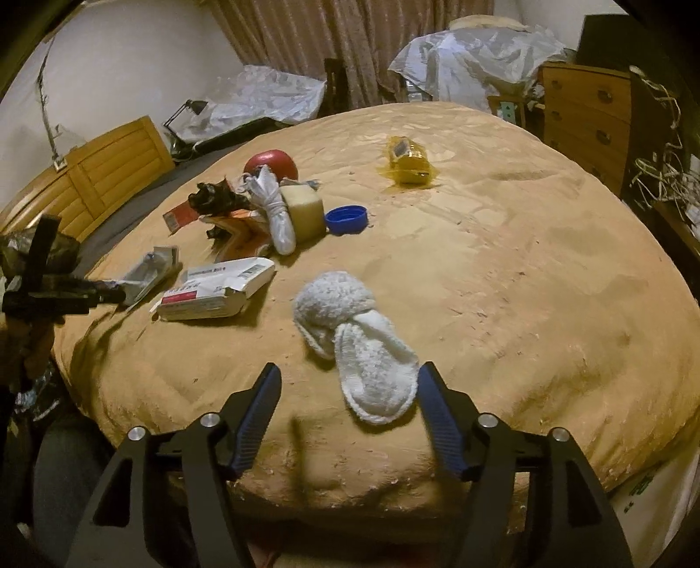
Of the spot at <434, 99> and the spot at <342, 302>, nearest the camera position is the spot at <342, 302>.
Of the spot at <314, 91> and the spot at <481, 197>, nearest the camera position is the spot at <481, 197>.
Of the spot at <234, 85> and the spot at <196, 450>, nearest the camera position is the spot at <196, 450>.
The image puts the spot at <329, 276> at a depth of 142mm.
